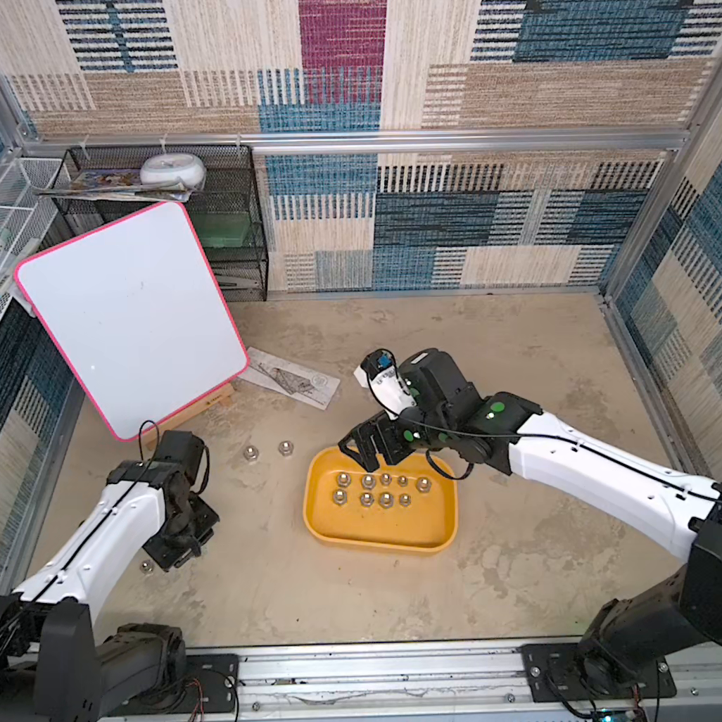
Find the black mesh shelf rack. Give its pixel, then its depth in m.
(106, 186), 0.927 m
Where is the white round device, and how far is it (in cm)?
(181, 170), 90.2 cm
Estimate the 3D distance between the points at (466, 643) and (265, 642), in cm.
29.8
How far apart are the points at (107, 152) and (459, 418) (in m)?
0.763
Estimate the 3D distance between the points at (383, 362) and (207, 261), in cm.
40.0
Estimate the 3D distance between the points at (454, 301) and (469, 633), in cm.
68.7
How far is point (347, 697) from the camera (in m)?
0.740
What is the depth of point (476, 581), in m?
0.839
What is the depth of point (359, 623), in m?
0.803
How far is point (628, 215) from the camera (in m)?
1.123
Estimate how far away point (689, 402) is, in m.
1.010
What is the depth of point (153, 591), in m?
0.832
